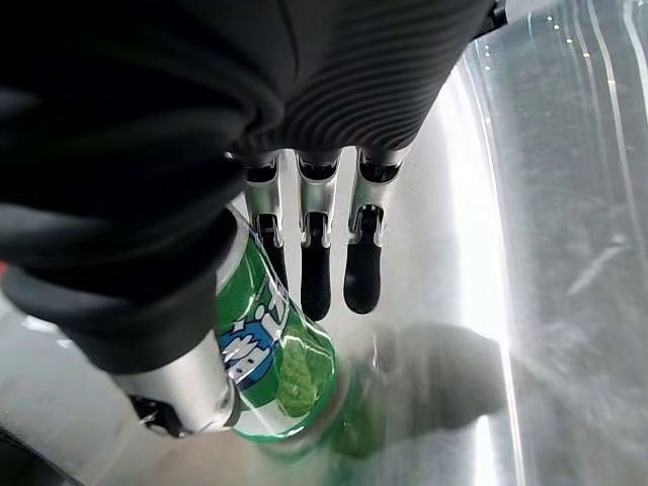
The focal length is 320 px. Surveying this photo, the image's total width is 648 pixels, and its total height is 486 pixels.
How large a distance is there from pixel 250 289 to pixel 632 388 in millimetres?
165

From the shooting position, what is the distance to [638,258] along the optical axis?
15.6 centimetres

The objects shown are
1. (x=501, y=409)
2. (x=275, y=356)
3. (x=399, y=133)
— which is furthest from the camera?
(x=501, y=409)

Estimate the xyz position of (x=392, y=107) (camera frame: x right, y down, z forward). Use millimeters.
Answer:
(18, -33, 69)

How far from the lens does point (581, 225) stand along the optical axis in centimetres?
17.5

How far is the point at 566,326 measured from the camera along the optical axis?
0.154m

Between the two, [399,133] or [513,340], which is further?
[513,340]

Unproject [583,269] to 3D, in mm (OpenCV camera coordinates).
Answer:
(141, 6, 163)

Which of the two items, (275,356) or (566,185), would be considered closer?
(275,356)

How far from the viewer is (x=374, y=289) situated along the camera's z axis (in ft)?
0.536

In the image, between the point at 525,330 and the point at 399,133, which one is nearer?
the point at 399,133

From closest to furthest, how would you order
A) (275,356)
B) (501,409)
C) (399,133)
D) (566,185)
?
(399,133) < (275,356) < (501,409) < (566,185)

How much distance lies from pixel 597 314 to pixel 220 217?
18.2cm

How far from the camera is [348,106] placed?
2.62 inches

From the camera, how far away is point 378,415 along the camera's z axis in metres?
0.167

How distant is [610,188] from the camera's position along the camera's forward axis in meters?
0.179

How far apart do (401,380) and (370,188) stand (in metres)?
0.105

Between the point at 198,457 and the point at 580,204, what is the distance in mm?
268

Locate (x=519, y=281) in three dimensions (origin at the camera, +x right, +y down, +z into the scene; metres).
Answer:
(0.115, 0.013, 0.174)

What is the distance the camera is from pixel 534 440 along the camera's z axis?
0.137 meters

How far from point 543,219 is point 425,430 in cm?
13.7

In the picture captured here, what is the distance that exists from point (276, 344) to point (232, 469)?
0.389 feet

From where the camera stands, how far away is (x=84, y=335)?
0.051m
